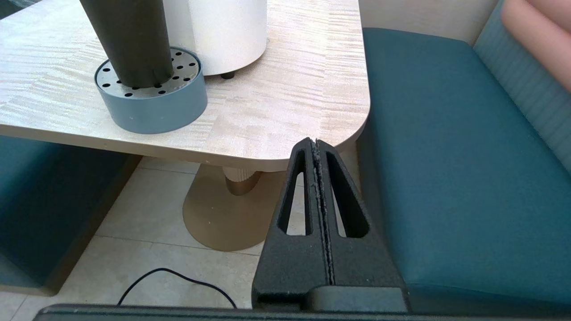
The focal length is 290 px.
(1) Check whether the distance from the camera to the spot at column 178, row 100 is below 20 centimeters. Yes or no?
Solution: no
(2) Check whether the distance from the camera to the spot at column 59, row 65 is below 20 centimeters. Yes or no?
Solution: no
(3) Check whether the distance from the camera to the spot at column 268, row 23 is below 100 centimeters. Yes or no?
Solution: yes
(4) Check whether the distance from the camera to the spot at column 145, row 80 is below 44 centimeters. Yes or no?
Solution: yes
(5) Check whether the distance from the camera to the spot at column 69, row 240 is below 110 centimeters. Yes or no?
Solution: yes
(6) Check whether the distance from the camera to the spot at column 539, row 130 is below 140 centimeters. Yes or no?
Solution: yes
